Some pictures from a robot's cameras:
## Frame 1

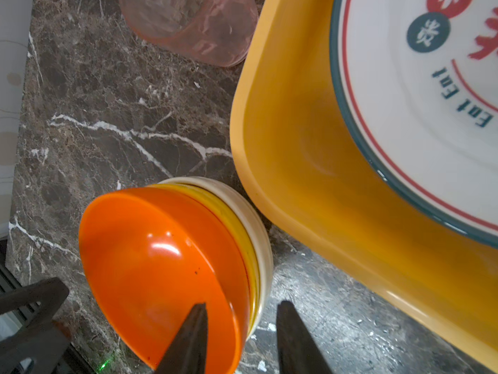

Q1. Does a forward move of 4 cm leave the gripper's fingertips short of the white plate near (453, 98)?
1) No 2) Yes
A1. 2

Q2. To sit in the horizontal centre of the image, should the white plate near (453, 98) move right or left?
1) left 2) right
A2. 1

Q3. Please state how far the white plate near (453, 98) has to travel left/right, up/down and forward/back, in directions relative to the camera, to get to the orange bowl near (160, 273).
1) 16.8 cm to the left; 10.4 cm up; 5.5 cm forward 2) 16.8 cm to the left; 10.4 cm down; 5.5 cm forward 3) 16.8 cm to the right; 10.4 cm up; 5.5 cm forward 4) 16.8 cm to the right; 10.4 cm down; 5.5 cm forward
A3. 2

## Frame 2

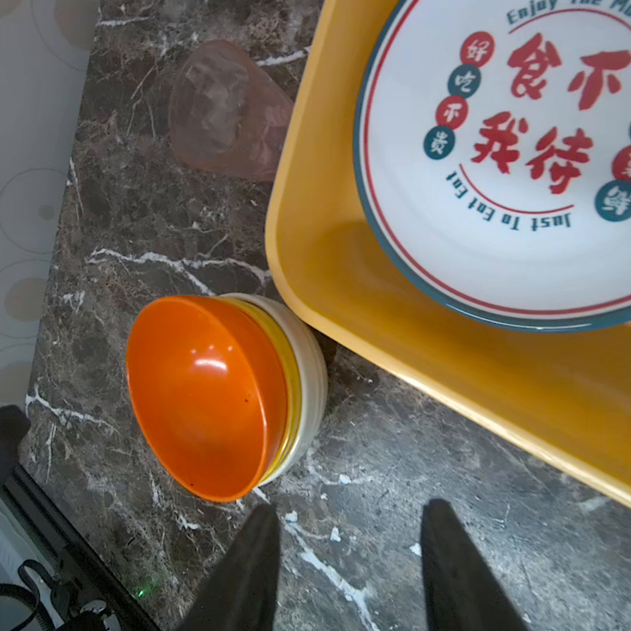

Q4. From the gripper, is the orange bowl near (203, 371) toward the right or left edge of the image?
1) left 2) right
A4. 1

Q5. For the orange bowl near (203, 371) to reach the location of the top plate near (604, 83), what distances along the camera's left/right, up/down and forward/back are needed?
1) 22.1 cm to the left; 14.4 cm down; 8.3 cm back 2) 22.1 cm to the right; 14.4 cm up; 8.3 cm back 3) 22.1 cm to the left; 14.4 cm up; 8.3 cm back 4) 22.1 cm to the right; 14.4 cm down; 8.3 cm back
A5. 2

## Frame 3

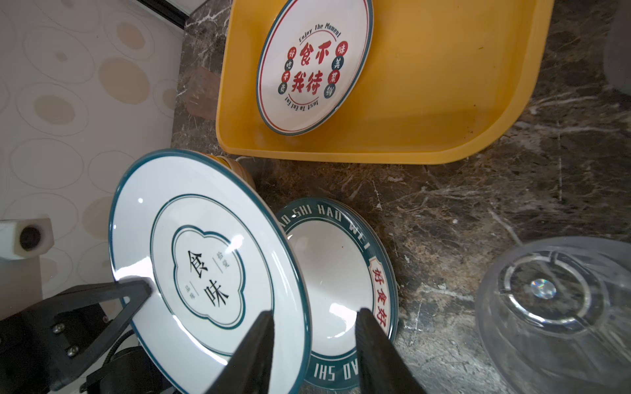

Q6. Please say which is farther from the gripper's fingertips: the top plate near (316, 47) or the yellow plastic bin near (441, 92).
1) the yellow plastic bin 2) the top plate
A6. 2

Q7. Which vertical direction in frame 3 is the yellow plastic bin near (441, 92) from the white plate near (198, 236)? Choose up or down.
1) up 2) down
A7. 1

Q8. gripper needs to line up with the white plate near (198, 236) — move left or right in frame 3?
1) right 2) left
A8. 2

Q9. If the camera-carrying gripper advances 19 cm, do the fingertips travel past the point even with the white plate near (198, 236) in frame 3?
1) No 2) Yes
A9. 2

